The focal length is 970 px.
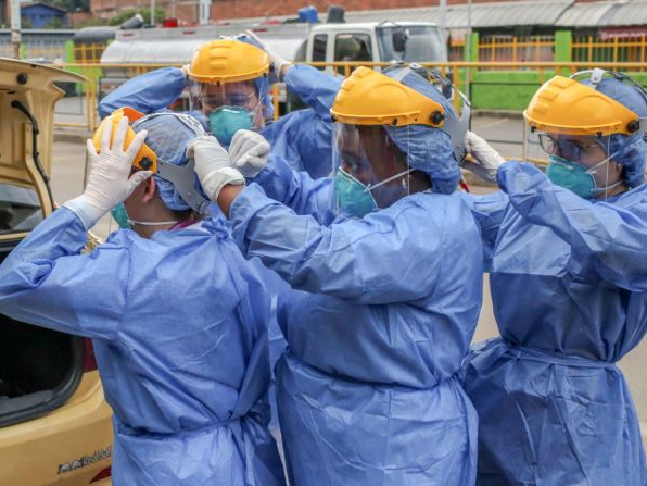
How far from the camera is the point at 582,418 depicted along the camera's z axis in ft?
9.41

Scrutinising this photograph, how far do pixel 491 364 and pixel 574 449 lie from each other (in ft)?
1.22

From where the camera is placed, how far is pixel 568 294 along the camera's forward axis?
284 cm

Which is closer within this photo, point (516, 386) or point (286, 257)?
point (286, 257)

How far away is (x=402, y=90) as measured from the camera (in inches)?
98.0

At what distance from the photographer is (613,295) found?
2.83 metres

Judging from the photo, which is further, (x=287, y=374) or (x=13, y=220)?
(x=13, y=220)

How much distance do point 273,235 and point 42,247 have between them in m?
0.58

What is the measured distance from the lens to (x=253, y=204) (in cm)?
227

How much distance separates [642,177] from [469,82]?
1265 cm

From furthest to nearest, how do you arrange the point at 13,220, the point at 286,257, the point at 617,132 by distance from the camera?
the point at 13,220 > the point at 617,132 > the point at 286,257

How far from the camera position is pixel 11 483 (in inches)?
113

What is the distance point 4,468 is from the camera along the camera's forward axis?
2868mm

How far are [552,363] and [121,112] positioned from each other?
1454 millimetres

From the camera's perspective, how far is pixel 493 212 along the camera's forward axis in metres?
3.09

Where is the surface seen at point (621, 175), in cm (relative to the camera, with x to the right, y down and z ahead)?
(93, -21, 301)

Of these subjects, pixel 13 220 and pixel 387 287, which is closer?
pixel 387 287

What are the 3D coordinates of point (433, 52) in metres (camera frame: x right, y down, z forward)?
(2.03, -3.51, 17.86)

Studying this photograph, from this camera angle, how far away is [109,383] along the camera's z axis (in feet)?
8.06

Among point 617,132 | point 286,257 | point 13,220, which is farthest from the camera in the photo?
point 13,220

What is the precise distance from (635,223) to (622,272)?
14 cm

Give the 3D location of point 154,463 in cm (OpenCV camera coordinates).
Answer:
(-42, 54, 239)

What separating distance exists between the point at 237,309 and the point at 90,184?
1.61 ft
